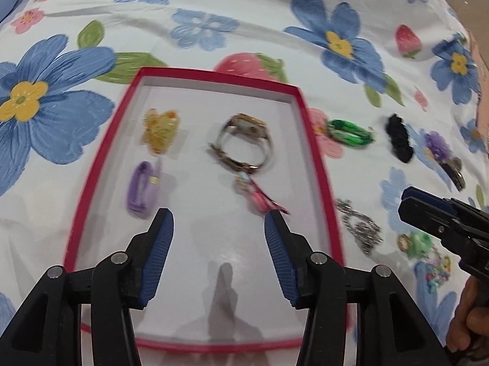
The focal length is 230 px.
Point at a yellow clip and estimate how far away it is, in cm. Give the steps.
Position in the image: (159, 130)
Edges: (158, 154), (162, 112)
Span in the image = √((162 - 158)² + (154 - 112)²) = 42 px
Physical span ≈ 4.3 cm
Depth = focal length × physical span / span in the image = 230 × 4.3 / 42 = 23.5 cm
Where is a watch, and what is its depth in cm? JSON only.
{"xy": [243, 144], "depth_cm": 24.9}
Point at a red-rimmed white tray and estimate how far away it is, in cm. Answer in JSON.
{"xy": [314, 152], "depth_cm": 23.1}
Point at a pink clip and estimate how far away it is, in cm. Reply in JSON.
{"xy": [259, 193], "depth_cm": 19.9}
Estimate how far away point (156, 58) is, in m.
0.310
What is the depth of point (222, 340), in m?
0.132
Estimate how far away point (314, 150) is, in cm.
23.2
